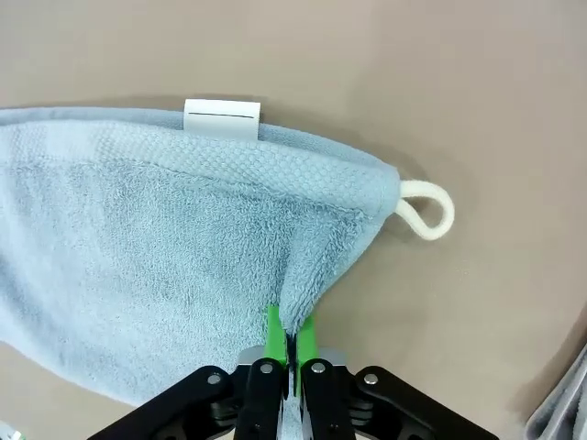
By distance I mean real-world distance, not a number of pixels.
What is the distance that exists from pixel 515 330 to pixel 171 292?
0.183 metres

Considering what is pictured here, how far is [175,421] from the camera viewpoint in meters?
0.073

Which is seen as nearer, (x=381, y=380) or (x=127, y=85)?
(x=381, y=380)

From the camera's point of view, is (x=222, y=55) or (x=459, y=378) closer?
(x=222, y=55)

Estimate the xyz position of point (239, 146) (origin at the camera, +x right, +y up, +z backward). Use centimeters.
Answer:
(-1.9, 2.8, -11.3)

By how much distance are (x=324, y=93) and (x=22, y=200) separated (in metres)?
0.159

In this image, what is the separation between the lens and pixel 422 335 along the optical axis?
155mm

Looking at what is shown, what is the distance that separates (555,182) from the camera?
0.121 metres

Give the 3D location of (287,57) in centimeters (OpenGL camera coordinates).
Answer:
(-0.3, 6.4, -11.3)

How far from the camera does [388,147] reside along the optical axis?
4.85 inches

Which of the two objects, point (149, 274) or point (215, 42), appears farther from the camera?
point (149, 274)

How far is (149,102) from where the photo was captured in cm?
12.3

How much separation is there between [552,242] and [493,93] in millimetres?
81

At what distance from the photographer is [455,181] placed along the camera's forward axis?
0.412ft

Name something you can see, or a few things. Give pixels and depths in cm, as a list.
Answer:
- white label [221,119]: 12.2 cm
- blue towel [146,247]: 13.7 cm

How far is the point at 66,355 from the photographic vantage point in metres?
0.160

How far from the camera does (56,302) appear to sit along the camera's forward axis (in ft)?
0.499

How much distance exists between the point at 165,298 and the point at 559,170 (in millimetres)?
196
